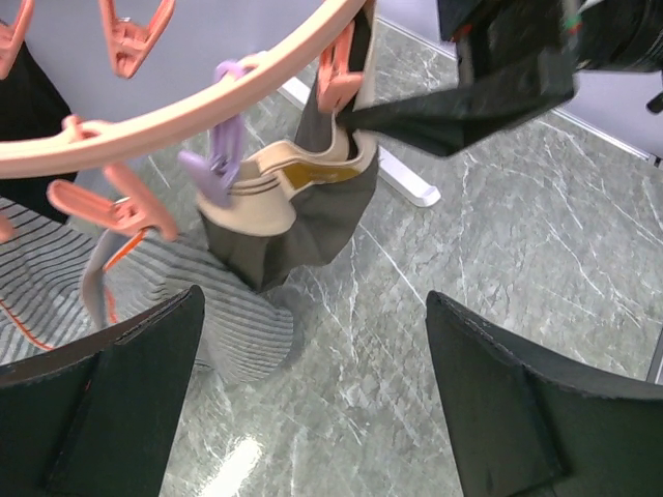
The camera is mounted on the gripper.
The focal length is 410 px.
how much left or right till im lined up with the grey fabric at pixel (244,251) Left 4.9 centimetres.
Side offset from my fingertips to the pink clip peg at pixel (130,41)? Left 10.0 centimetres.
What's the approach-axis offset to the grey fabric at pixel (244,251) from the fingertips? Roughly 8.0 centimetres.
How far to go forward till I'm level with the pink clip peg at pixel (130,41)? Roughly 13.4 centimetres.
